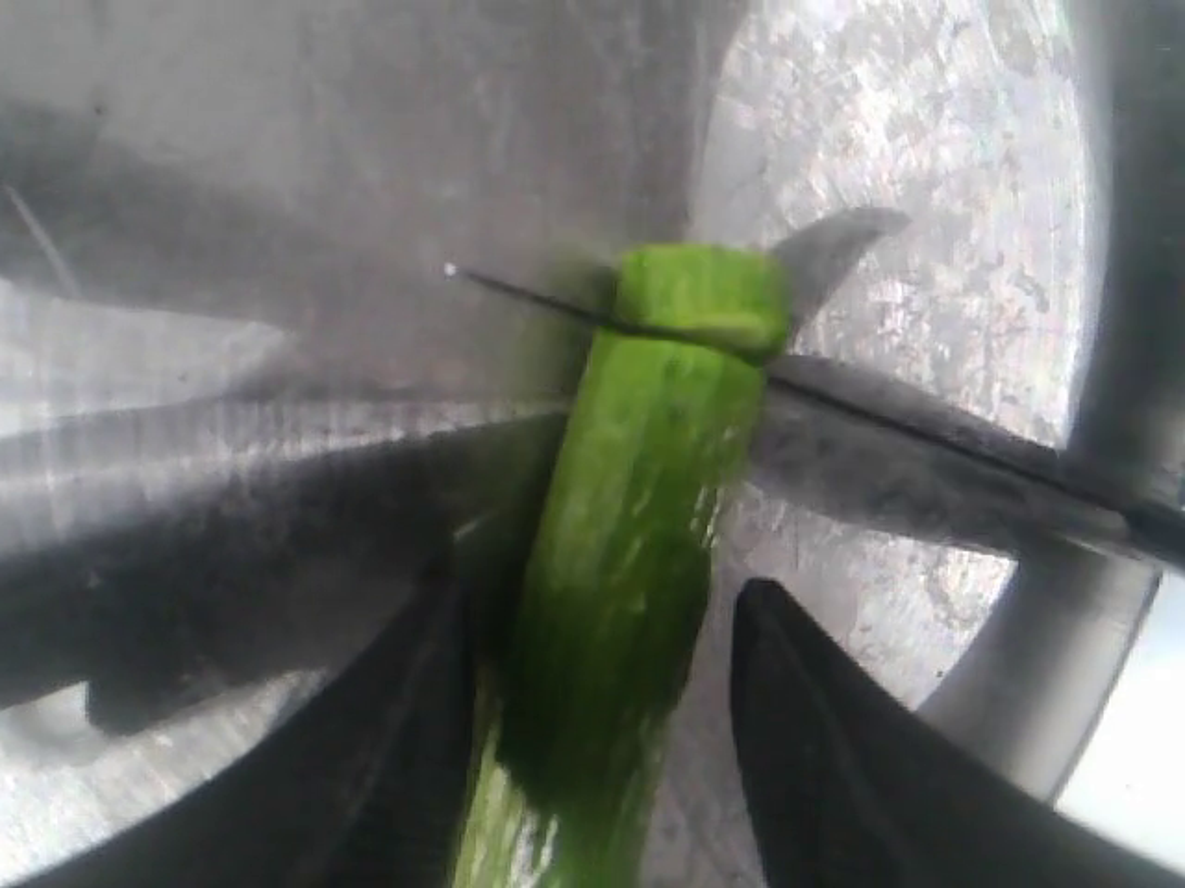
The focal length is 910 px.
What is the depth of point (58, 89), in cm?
8.6
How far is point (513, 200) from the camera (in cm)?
11.1
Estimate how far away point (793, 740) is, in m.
0.088
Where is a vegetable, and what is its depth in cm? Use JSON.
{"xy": [663, 415], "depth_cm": 10.5}
